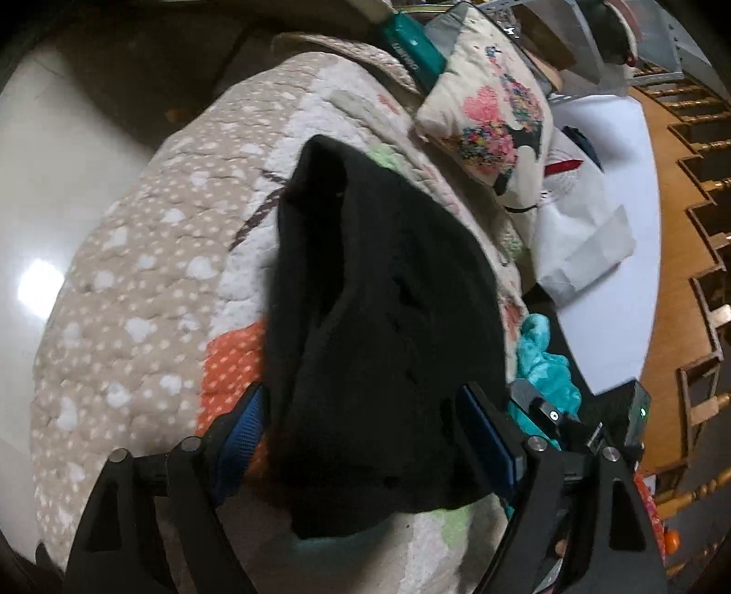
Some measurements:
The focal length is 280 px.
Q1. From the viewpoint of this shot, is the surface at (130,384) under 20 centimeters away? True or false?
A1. True

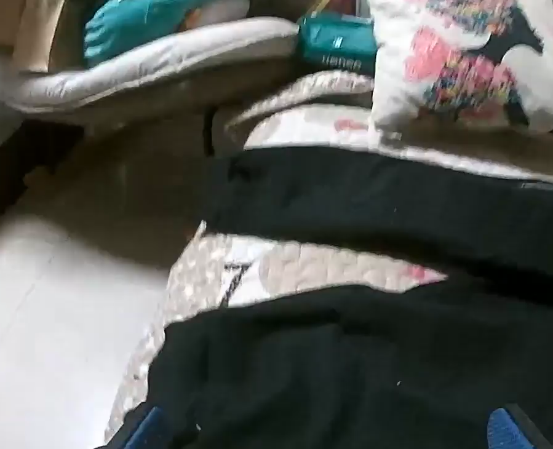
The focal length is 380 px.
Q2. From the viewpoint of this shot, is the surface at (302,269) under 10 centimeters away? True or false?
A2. False

